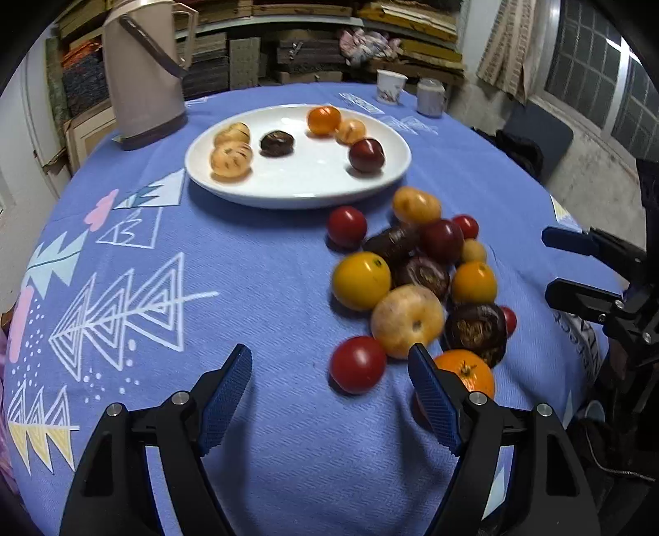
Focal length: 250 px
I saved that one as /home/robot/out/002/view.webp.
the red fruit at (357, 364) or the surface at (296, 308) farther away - The surface at (296, 308)
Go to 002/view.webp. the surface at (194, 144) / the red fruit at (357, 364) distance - 0.293 m
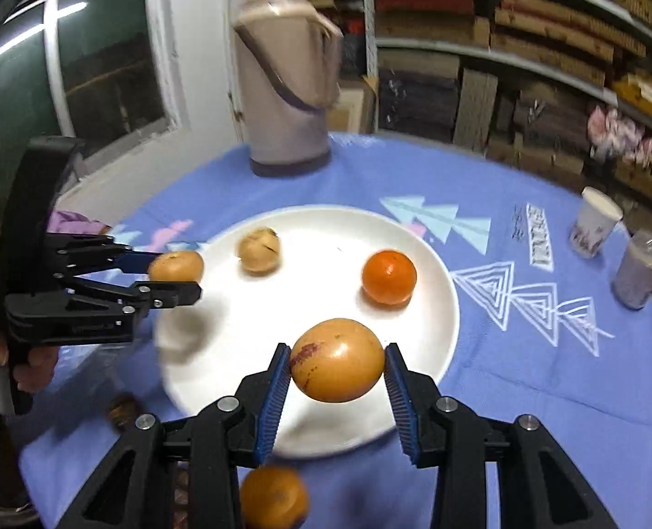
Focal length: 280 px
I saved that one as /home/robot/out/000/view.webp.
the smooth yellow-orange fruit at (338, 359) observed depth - 0.107 m
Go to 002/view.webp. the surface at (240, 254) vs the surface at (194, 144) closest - The surface at (240, 254)
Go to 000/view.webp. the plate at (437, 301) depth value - 0.220 m
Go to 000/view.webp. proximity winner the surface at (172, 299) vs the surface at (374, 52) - The surface at (172, 299)
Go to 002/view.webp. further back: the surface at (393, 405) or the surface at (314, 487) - The surface at (393, 405)
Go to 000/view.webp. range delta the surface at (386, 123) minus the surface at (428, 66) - 0.311 m
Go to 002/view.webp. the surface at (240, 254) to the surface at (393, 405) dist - 0.154 m
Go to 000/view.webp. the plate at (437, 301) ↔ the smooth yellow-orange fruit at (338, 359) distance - 0.143 m
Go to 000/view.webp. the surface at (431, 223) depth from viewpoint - 0.349 m
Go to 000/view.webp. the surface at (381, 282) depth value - 0.225 m
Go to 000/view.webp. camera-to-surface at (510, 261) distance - 0.285 m
